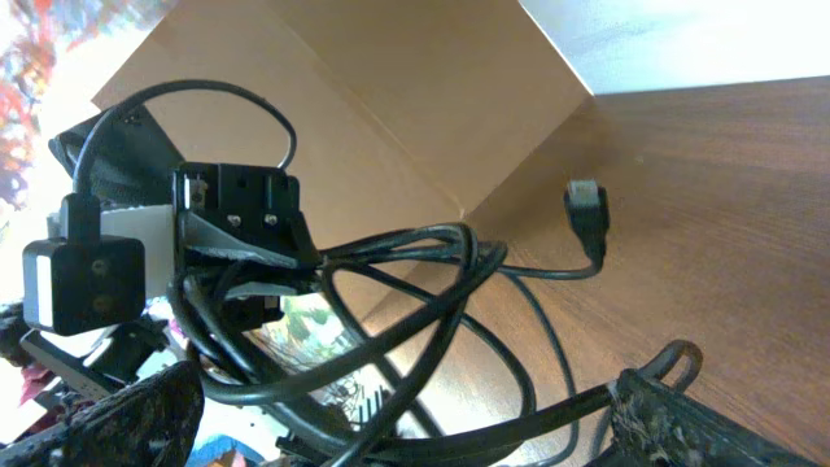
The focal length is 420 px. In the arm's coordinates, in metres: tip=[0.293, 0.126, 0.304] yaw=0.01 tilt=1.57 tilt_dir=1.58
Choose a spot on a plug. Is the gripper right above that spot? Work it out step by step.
Plug: at (82, 265)
Spot straight below the gripper: below the image
Offset right in the image ≈ -0.123 m
Offset up in the image ≈ 0.094 m
Image right, in the arm's axes = (cos(yaw), sin(yaw)) = (cos(0.01), sin(0.01)) = (1.000, 0.010)
Image up, in the arm's axes = (-sin(yaw), cos(yaw)) = (-0.010, 1.000)
Move = offset right × image right + offset up × image up = -0.123 × (1.000, 0.010) + 0.094 × (-0.010, 1.000) = (-0.124, 0.093) m
New position = tip + move = (0.293, 0.126) + (-0.124, 0.093) = (0.169, 0.219) m
Distance to move = √((-0.124)² + 0.093²) = 0.155 m
Lined up (within 0.02 m)? 0.155 ≥ 0.02, so no
